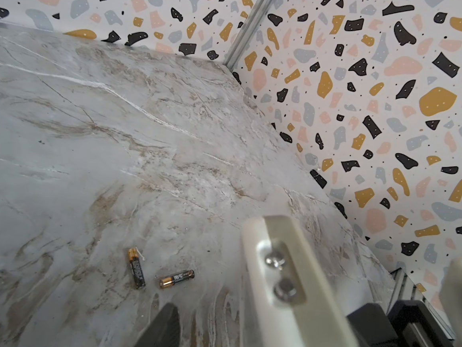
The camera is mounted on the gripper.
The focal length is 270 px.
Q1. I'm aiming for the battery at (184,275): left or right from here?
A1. left

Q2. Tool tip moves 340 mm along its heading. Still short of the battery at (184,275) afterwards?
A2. No

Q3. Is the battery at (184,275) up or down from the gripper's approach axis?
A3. Down

